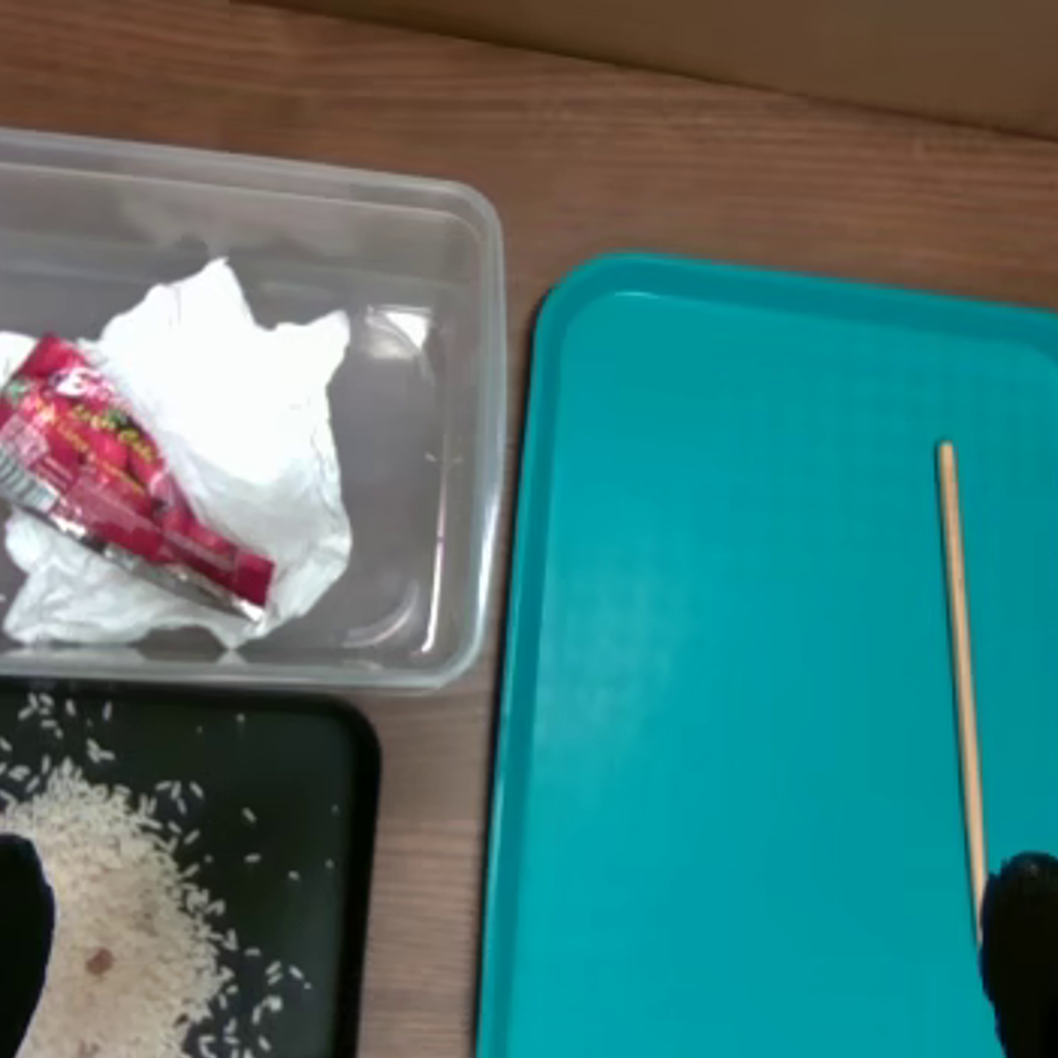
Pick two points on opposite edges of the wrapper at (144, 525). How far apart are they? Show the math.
Actual size ≈ 12.0 cm
Opposite edges: (5, 386), (229, 610)
Size in the image = √((229 − 5)² + (610 − 386)²) = 317 px
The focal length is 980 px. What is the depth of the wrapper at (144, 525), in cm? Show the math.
Depth = focal length × actual size / size in the image = 980 × 12.0 / 317 = 37.1 cm
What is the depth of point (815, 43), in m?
0.47
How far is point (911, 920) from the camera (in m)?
0.46
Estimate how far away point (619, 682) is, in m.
0.45
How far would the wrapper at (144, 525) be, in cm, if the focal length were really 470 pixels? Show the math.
Depth = focal length × actual size / size in the image = 470 × 12.0 / 317 = 17.8 cm
